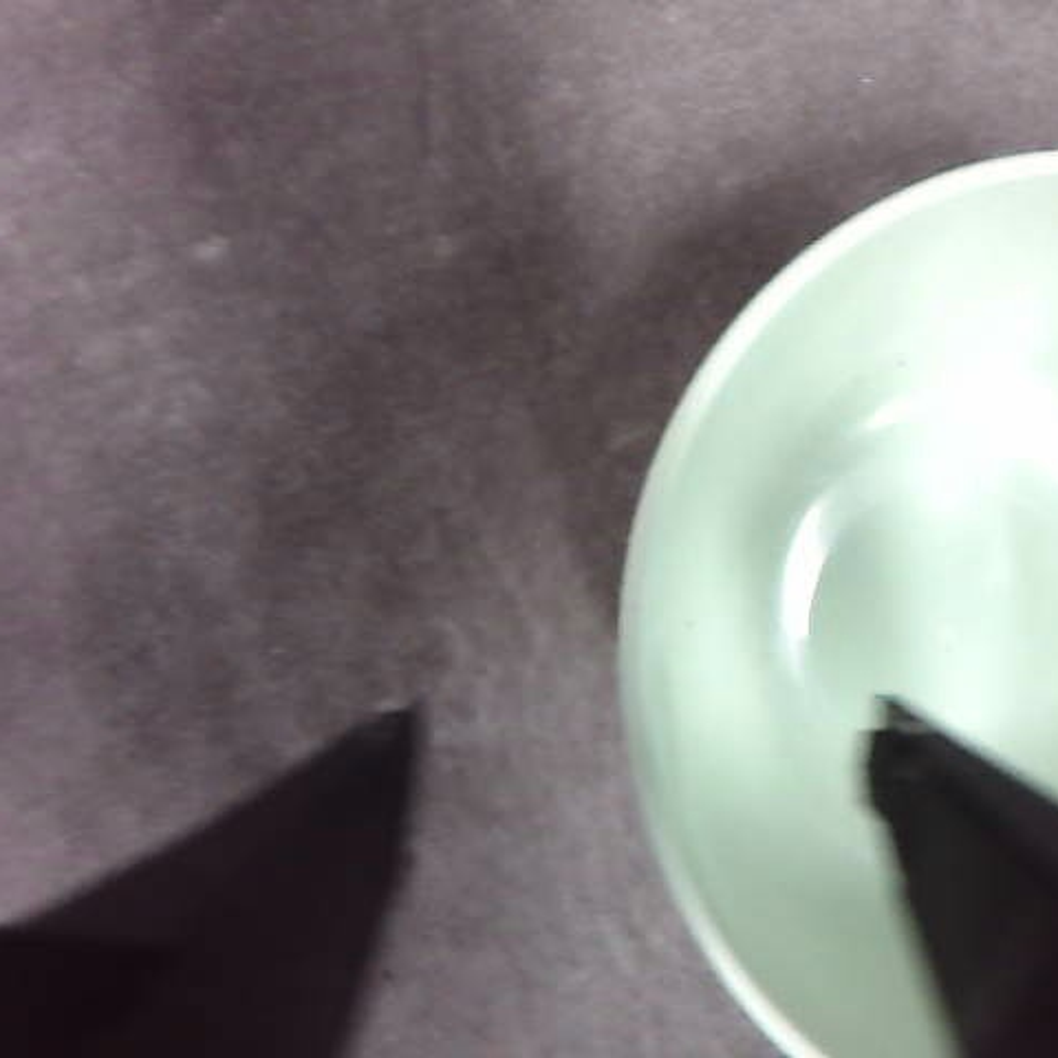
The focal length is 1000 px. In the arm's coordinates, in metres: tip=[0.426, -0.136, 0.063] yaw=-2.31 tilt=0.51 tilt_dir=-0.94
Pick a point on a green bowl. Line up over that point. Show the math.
Green bowl: pixel (992, 472)
Where the gripper would land: (641, 731)
Error right in the image ≈ 0.074 m
Error up in the image ≈ 0.046 m
Image right, in the arm's axes = (cos(yaw), sin(yaw)) = (cos(-2.31), sin(-2.31)) = (-0.674, -0.739)
Image up, in the arm's axes = (-sin(yaw), cos(yaw)) = (0.739, -0.674)
Move = error right · image right + error up · image up = 0.074 · (-0.674, -0.739) + 0.046 · (0.739, -0.674) = (-0.016, -0.086) m
Goal = tip + move = (0.426, -0.136) + (-0.016, -0.086) = (0.410, -0.222) m
Length of the move = √((-0.016)² + (-0.086)²) = 0.087 m
Lined up to begin with (within 0.02 m)? 0.087 ≥ 0.02, so no
